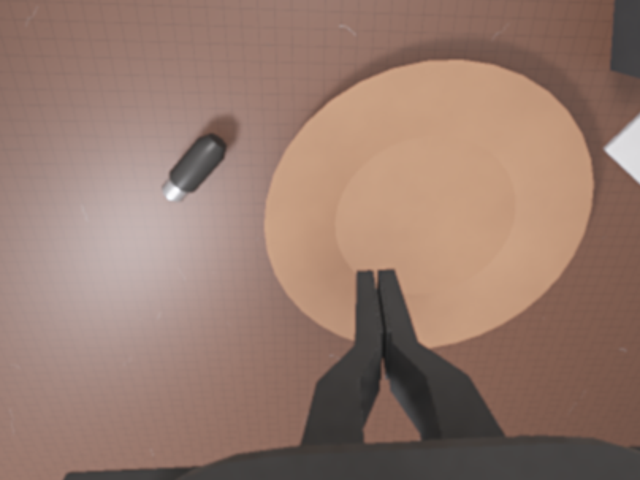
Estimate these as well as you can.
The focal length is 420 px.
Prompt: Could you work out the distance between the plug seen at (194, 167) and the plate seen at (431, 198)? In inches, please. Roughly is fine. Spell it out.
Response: Six inches.

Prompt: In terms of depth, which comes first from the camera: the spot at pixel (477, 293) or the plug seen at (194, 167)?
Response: The plug seen at (194, 167).

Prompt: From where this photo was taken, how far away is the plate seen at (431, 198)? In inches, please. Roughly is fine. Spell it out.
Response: Twelve inches.

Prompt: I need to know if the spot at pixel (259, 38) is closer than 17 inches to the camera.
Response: Yes.

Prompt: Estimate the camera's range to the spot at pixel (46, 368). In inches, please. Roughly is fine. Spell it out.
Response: Fifteen inches.

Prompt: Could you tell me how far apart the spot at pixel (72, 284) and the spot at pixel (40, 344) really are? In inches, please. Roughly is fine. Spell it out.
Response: Three inches.

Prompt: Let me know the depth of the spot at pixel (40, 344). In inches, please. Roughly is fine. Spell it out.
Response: Fourteen inches.

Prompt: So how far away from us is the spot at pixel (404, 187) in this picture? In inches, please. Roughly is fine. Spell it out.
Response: Eleven inches.

